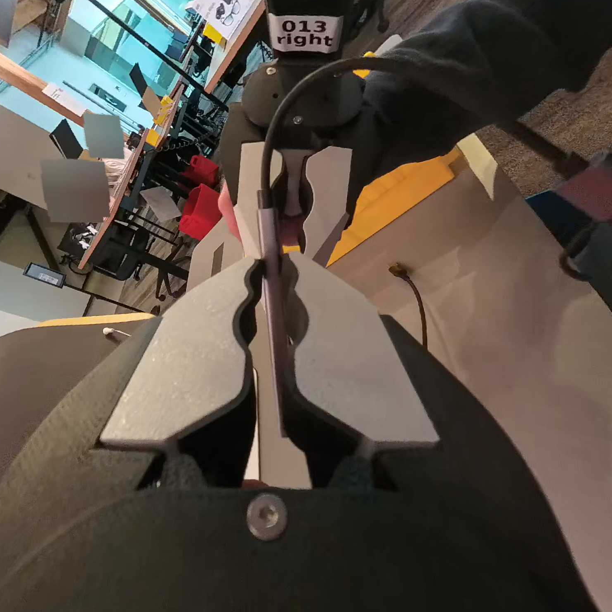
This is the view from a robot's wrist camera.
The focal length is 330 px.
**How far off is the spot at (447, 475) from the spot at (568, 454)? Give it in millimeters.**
258 mm

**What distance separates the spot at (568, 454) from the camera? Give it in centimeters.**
25.8 cm

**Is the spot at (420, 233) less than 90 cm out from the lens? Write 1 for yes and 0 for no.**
1

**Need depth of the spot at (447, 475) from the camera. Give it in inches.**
2.5 in

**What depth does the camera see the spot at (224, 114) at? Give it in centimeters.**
415.8 cm

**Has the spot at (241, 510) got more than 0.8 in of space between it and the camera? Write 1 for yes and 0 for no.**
1

